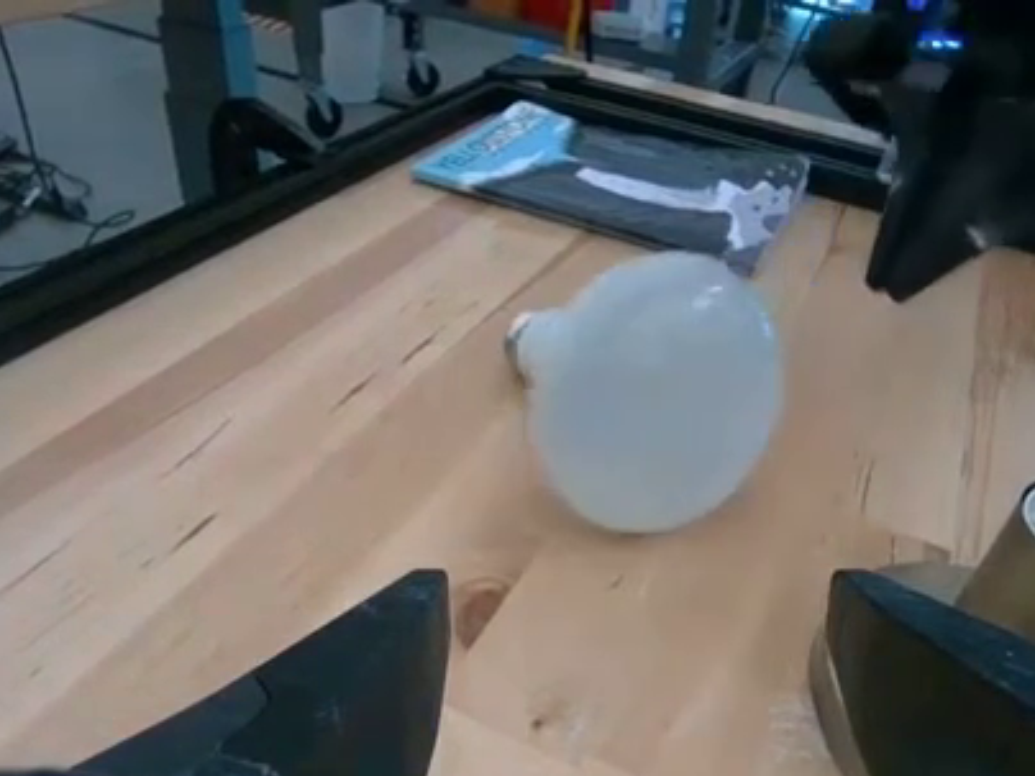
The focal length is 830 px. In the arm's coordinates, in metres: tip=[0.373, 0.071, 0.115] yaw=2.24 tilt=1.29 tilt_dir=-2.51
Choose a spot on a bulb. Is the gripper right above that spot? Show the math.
Bulb: pixel (646, 362)
Spot straight below the gripper: below the picture
Gap right in the picture ~ 0.019 m
Gap up in the picture ~ 0.152 m
Picture right, in the arm's axes = (cos(yaw), sin(yaw)) = (cos(2.24), sin(2.24)) = (-0.620, 0.784)
Picture up, in the arm's axes = (-sin(yaw), cos(yaw)) = (-0.784, -0.620)
Move = gap right * picture right + gap up * picture up = 0.019 * (-0.620, 0.784) + 0.152 * (-0.784, -0.620) = (-0.131, -0.079) m
New position = tip + move = (0.373, 0.071) + (-0.131, -0.079) = (0.242, -0.008) m
Length of the move = sqrt((-0.131)**2 + (-0.079)**2) = 0.153 m
Lined up (within 0.02 m)? 0.153 >= 0.02, so no
